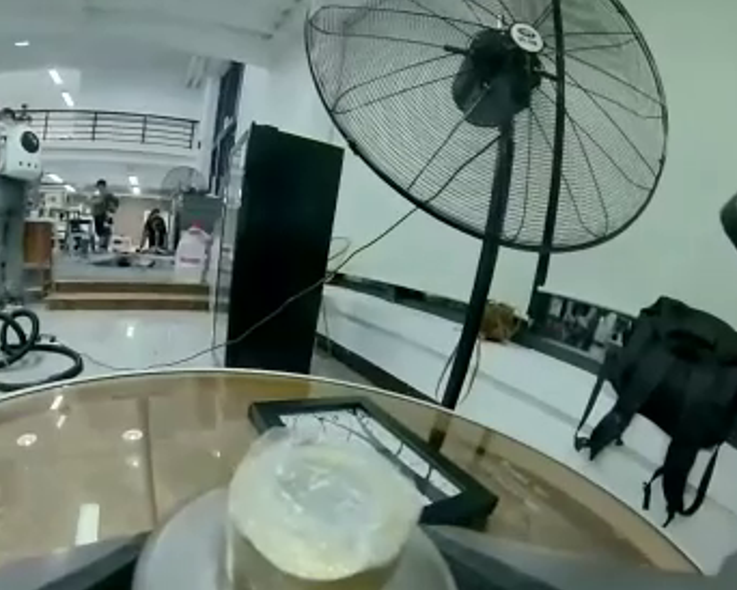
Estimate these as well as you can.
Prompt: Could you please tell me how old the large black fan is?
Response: I'm sorry, but the fan's age can't be told from the photo.

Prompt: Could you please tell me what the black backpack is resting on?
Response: The white ledge along the wall

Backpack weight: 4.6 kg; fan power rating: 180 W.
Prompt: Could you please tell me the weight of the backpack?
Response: 4.6 kg

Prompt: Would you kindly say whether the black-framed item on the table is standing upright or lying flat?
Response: The black-framed item is lying flat.

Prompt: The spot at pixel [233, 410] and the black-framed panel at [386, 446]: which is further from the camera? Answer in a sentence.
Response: The spot at pixel [233, 410] is the more distant one.

